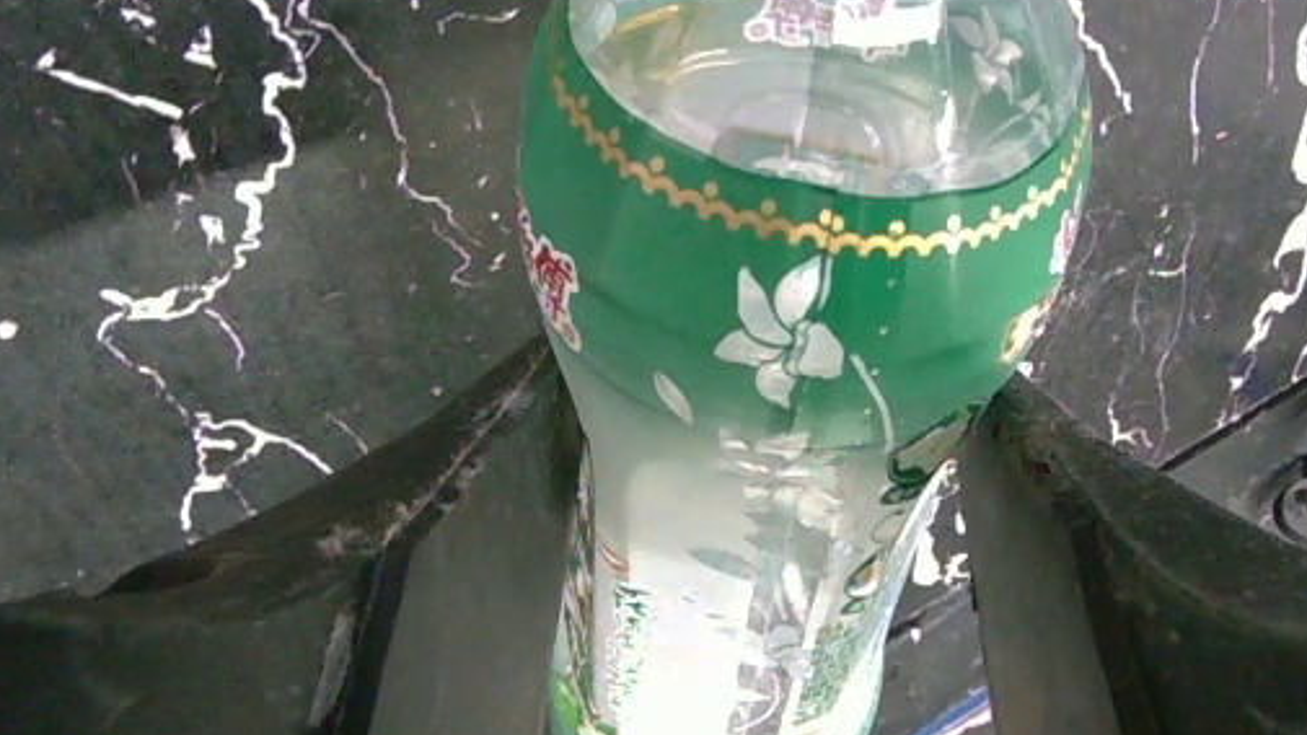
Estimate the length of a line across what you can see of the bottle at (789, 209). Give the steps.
Physical span: about 5.4 cm
Edge pixels: (521, 209), (1080, 209)
Span in pixels = 1080 - 521 = 559 px
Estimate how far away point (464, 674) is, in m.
0.094
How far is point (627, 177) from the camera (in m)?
0.097
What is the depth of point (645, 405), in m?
0.109
